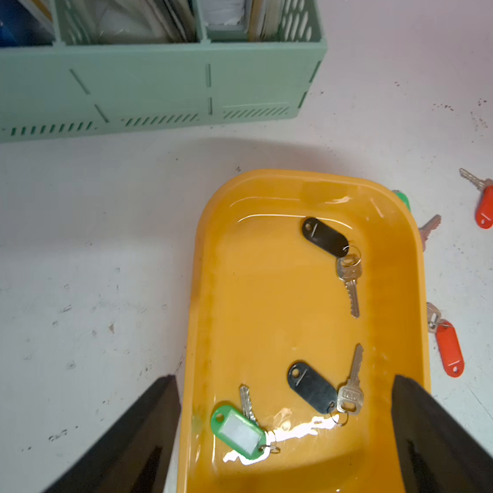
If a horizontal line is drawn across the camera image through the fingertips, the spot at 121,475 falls below it.
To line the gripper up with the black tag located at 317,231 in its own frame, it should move 3.2 centimeters right and 3.2 centimeters down.
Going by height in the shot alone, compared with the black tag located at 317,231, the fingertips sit lower.
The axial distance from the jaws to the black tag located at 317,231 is 17.4 centimeters.
